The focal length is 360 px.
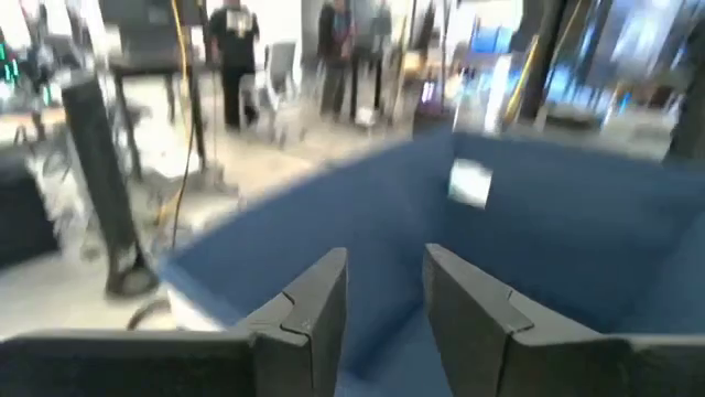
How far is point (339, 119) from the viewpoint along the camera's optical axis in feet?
14.70

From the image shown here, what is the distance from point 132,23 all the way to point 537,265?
2367mm

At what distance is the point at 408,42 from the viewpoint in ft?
13.73

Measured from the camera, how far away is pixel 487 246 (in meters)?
0.47

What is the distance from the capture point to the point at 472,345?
7.4 cm

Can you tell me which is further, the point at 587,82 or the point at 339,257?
the point at 587,82

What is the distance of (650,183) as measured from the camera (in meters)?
0.36

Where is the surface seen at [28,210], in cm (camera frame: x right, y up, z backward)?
(-165.3, -3.9, -178.4)

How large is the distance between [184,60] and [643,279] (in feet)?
7.99

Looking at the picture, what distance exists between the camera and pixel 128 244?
1610 millimetres

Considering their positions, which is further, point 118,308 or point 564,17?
point 118,308

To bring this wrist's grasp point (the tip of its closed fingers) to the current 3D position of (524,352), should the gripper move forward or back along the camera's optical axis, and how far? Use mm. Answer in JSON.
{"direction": "back", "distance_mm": 54}

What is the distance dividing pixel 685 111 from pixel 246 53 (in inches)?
143.85

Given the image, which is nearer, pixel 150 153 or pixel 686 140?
pixel 686 140

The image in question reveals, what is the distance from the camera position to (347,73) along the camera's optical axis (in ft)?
13.52

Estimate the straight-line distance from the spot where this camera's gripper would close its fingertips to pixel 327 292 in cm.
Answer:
4.0

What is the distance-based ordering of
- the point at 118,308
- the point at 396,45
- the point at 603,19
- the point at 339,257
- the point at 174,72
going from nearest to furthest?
the point at 339,257 → the point at 603,19 → the point at 118,308 → the point at 174,72 → the point at 396,45

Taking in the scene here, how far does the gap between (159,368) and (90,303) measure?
2076mm

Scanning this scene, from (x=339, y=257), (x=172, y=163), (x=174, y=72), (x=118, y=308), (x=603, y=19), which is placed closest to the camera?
(x=339, y=257)

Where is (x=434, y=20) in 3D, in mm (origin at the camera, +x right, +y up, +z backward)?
(926, 2127, -4152)

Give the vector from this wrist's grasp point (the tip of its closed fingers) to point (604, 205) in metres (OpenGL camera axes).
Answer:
(0.261, 0.016, -0.276)

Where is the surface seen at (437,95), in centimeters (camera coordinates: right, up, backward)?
(87.4, 113.3, -377.8)

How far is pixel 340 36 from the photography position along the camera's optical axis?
3917 mm

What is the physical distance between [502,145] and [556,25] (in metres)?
0.69

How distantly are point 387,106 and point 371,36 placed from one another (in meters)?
0.81

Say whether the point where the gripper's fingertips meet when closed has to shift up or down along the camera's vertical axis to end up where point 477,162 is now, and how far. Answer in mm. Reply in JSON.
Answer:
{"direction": "up", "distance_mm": 71}

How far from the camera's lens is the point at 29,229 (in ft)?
5.96
